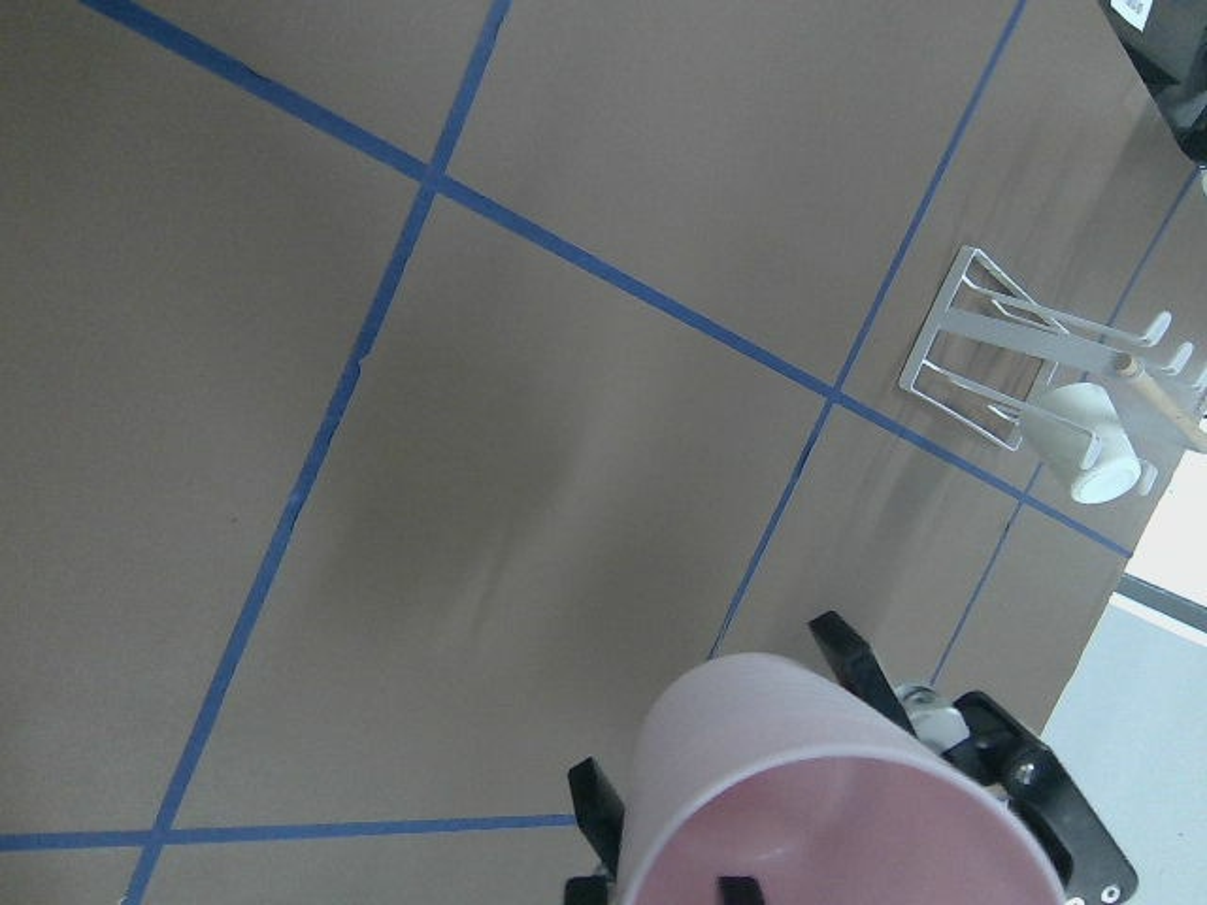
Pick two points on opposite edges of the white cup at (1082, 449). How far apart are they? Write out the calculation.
Actual size ≈ 10.2 cm
Endpoints: (1053, 391), (1108, 501)
Size in pixels = √((1108 − 1053)² + (501 − 391)²) = 123 px
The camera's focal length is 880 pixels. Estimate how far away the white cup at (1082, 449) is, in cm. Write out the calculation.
Distance from the camera = focal length × actual size ÷ size in pixels = 880 × 10.2 ÷ 123 = 73.0 cm
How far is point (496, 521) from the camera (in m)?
0.56
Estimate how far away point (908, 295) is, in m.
0.73
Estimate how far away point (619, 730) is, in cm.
70.0
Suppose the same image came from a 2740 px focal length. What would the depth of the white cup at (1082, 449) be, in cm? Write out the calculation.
Distance from the camera = focal length × actual size ÷ size in pixels = 2740 × 10.2 ÷ 123 = 227.2 cm
